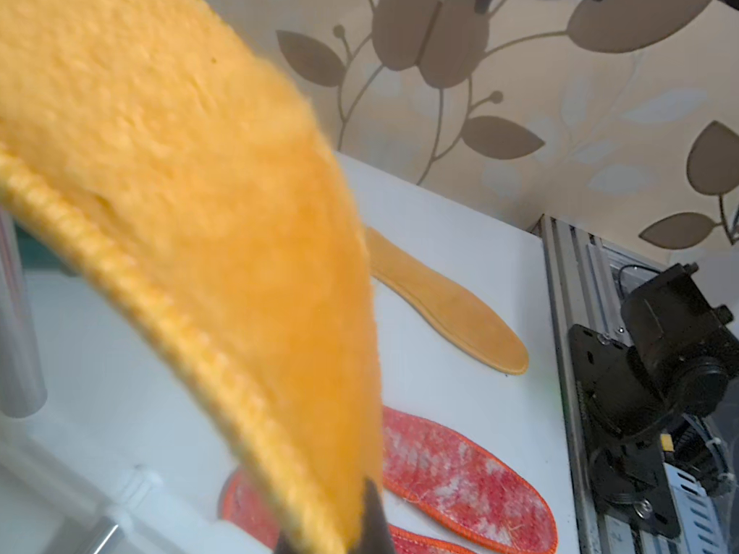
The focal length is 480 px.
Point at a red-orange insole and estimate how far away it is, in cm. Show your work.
Location: (445, 474)
Edges: (441, 524), (488, 451)
Size in the image = √((488 - 441)² + (524 - 451)²) = 87 px
Physical size ≈ 7.0 cm
Depth = focal length · physical size / size in the image = 480 · 7.0 / 87 = 38.6 cm
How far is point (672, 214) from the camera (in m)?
0.681
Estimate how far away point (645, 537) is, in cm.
39.1
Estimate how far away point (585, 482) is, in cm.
41.3
